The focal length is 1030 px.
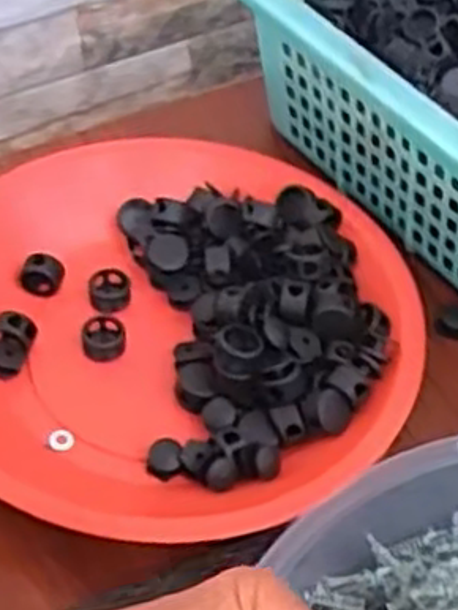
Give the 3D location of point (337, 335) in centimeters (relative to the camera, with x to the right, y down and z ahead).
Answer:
(4.2, 1.2, 39.4)

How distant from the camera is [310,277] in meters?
0.400

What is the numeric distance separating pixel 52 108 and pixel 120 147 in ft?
0.591

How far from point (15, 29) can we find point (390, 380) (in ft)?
1.028

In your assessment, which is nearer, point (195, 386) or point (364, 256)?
point (195, 386)

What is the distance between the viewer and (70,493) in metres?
0.375

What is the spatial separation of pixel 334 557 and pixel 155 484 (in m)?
0.074

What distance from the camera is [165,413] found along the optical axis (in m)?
0.392

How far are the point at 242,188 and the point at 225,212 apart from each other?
0.055 feet

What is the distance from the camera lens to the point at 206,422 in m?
0.390

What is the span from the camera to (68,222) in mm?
448

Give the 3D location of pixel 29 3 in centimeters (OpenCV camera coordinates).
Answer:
(-10.8, -16.2, 56.5)

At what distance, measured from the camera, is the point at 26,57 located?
58.8cm

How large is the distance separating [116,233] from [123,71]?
20.9cm

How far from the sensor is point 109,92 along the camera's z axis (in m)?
0.638

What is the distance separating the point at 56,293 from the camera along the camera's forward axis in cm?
42.9

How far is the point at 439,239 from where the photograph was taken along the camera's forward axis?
426 millimetres

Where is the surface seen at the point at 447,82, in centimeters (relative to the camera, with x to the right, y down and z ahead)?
(9.2, -9.3, 43.1)

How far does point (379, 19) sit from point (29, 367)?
22.3cm

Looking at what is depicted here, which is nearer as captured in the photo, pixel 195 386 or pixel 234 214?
pixel 195 386
